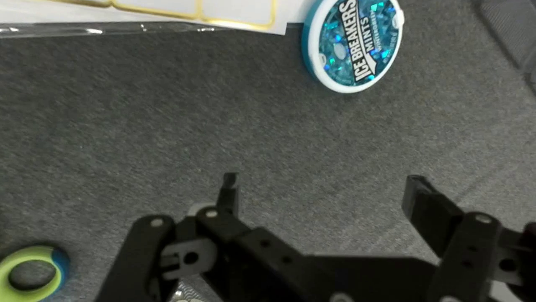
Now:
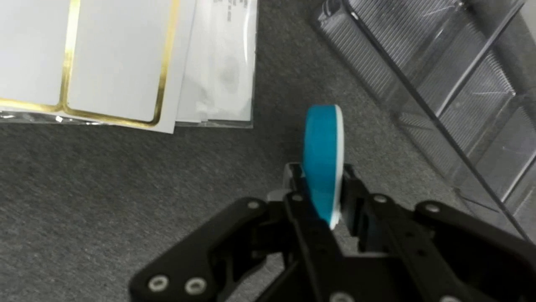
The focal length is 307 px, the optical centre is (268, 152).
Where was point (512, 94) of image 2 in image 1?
out of view
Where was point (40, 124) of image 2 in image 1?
[182, 33]
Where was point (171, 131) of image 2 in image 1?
[283, 32]
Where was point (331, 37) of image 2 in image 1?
out of view
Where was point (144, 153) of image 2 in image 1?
[262, 55]
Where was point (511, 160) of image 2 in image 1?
out of view
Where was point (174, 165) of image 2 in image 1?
[285, 65]
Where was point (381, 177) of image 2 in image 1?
[458, 68]
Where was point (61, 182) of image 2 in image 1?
[200, 85]
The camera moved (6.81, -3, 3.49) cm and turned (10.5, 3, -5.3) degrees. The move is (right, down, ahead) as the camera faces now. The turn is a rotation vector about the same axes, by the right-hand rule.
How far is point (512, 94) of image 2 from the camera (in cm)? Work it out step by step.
Match in image 1: out of view, so can't triangulate
Estimated depth ≈ 30.0 cm
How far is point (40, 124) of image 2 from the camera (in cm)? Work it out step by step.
Match in image 1: (182, 33)
Lens distortion: small
Corrected for the turn = (182, 33) rotated by (-10.5, -3, 5.3) degrees = (178, 85)
Parallax in x = 178 − 40 = 138 px
Pixels from centre = 178 − 268 = -90 px
Depth = (focal length × move right − pixels from centre × move ahead) / parallax = (307 × 6.81 − (-90) × 3.49) / 138 = (2090.67 − (-314.1)) / 138 = 2404.77 / 138 = 17.4 cm
